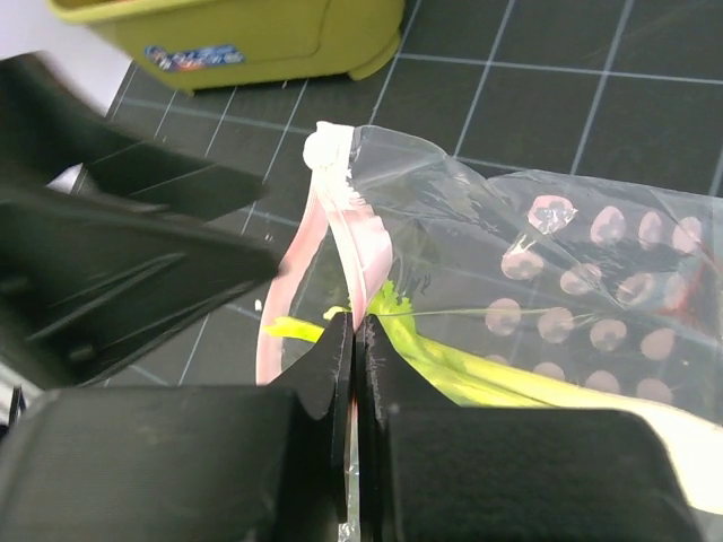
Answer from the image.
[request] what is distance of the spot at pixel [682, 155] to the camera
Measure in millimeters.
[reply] 360 millimeters or so.
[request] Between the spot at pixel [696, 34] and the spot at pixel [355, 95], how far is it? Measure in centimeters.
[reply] roughly 31.9 centimeters
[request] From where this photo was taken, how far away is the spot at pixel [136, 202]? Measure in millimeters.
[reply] Roughly 221 millimeters from the viewpoint.
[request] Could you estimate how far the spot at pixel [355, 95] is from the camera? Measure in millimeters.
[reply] Somewhere near 496 millimeters.
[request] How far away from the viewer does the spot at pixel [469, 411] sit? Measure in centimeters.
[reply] Roughly 3.4 centimeters.
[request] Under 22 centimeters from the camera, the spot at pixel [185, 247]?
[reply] Yes
